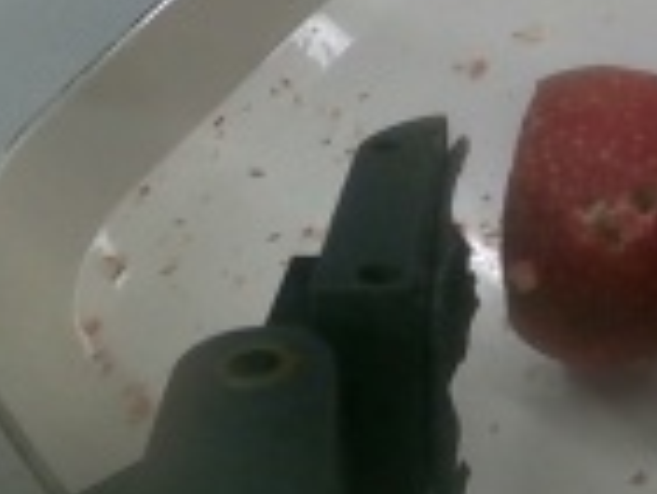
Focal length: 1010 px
Q: Looking at this photo, what's the depth of the white tray at pixel column 212, row 25? Measure in cm. Leave out the unit.
A: 16
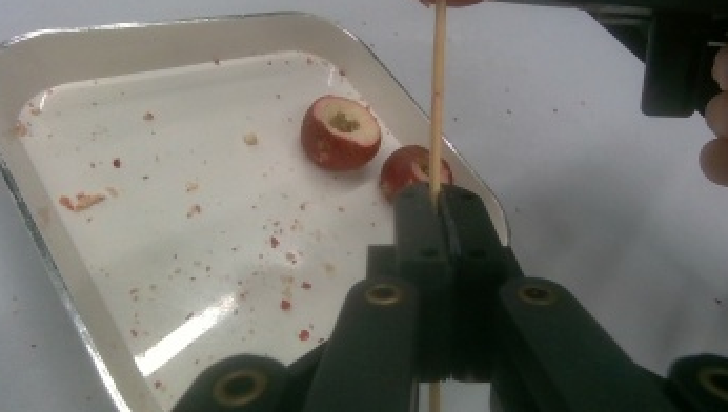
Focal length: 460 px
Q: Looking at this photo, what's the depth of the white metal tray at pixel column 72, row 257? Measure in cm. Leave out the unit.
A: 13
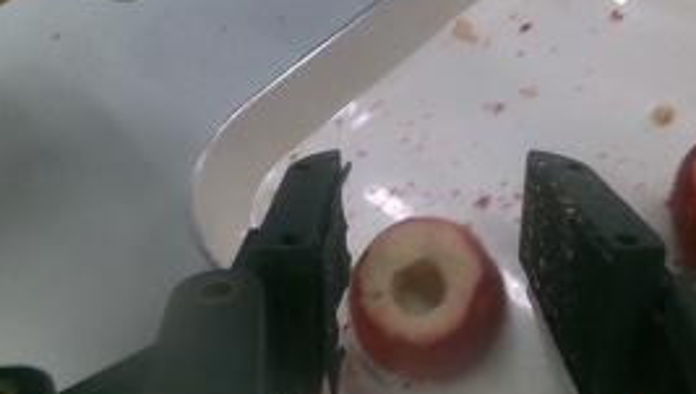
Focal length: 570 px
Q: Looking at this photo, what's the depth of the smaller slice at pixel column 423, row 293? Measure in cm. Leave out the unit.
A: 11
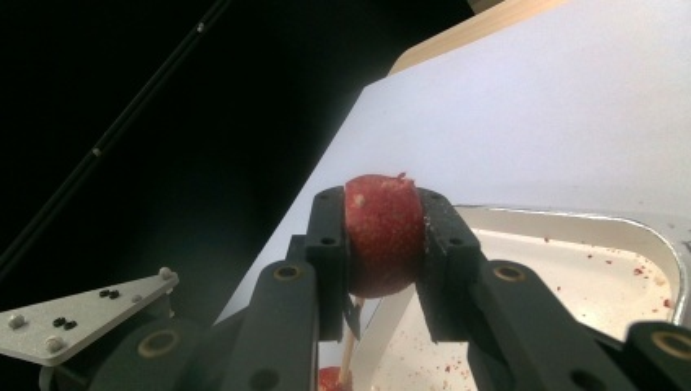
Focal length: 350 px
Q: Looking at this photo, what's the depth of the spot at pixel column 46, row 222? Measure in cm. Leave out the unit.
A: 91
